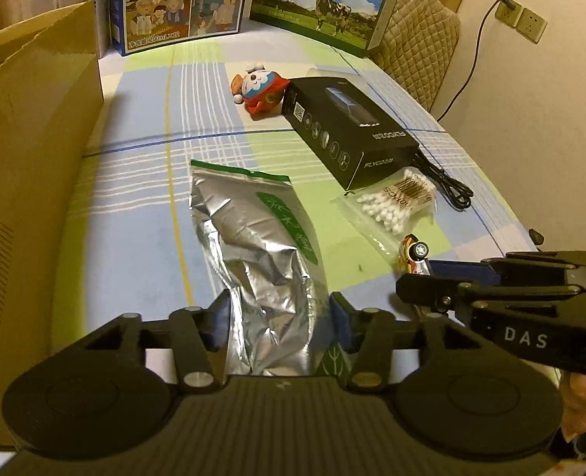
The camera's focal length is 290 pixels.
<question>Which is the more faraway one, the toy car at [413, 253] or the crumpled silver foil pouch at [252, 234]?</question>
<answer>The toy car</answer>
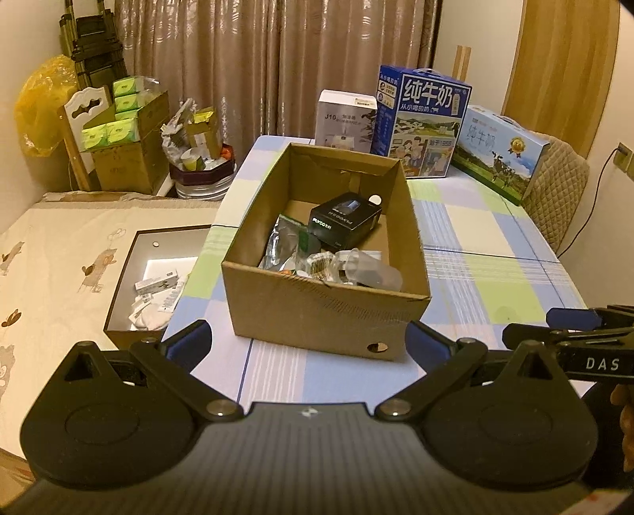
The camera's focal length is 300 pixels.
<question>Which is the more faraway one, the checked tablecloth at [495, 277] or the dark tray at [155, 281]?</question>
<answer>The dark tray</answer>
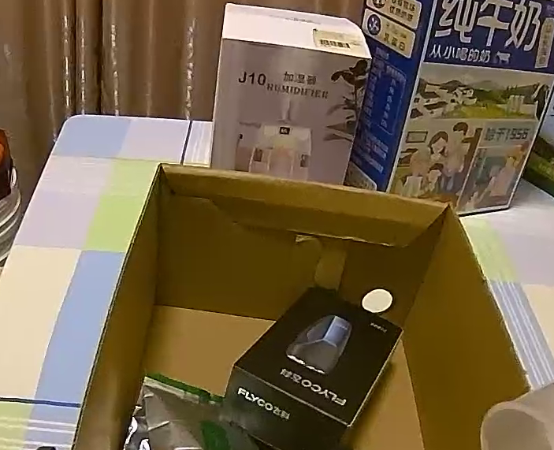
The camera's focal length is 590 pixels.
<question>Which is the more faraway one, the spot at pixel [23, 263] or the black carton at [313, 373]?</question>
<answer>The spot at pixel [23, 263]</answer>
